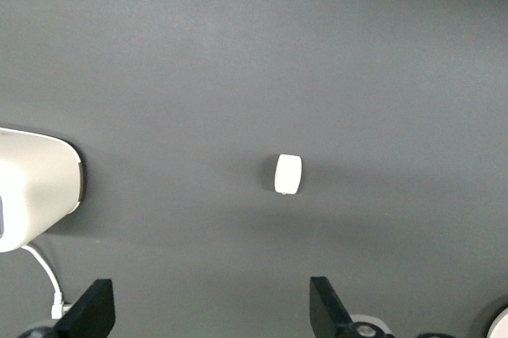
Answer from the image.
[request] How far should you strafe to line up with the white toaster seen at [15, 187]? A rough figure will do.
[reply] 0.26 m left
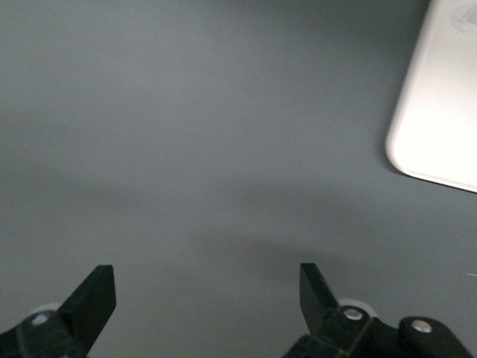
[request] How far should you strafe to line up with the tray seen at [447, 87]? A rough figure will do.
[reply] 0.24 m right
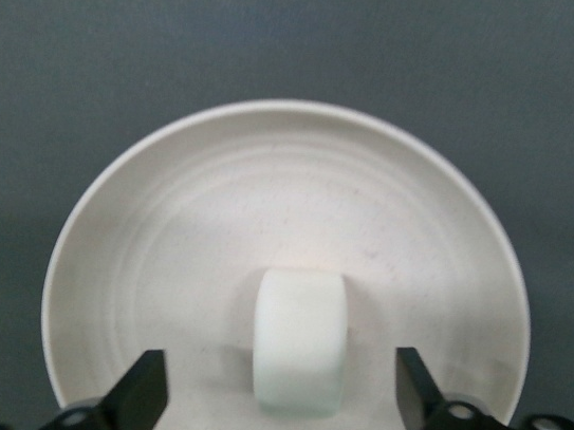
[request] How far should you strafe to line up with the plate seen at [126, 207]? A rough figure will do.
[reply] 0.07 m left
